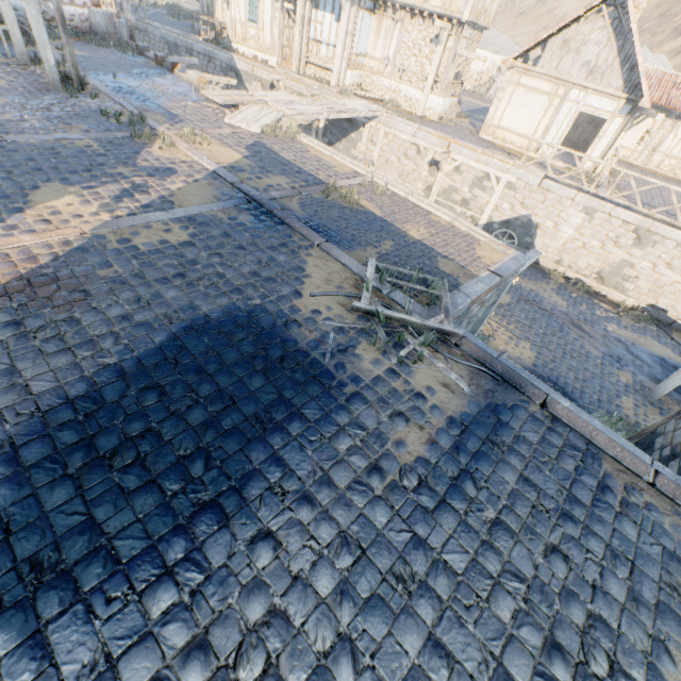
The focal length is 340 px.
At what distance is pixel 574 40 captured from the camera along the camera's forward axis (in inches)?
559

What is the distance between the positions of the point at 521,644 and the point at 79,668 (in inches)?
129

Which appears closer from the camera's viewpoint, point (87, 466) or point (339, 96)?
point (87, 466)

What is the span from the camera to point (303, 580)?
2.81 metres

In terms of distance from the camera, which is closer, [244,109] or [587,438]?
[587,438]

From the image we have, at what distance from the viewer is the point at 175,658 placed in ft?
7.71

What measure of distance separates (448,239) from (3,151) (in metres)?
9.44

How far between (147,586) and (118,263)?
4353mm

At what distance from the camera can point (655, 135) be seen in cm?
2056

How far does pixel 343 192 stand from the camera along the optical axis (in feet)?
29.1

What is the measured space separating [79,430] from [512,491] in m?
4.52

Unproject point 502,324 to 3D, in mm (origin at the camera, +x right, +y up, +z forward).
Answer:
(5678, 577, 11914)

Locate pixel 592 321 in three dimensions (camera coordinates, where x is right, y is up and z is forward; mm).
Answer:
(9804, 725, 13266)

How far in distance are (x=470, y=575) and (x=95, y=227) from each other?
7.03 m

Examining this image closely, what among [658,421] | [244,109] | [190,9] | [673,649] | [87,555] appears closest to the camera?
[87,555]

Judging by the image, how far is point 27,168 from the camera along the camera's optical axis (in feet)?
21.2

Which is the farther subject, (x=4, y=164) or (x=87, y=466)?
(x=4, y=164)

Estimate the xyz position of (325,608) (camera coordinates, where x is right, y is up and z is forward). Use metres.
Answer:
(-0.12, -2.13, 2.71)

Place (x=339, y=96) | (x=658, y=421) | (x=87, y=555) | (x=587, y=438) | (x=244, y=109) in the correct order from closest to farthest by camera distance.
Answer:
(x=87, y=555), (x=587, y=438), (x=658, y=421), (x=244, y=109), (x=339, y=96)

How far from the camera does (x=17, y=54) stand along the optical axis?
1070 cm

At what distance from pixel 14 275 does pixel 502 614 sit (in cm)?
676

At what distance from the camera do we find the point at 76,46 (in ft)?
45.7

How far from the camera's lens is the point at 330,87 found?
17625 millimetres
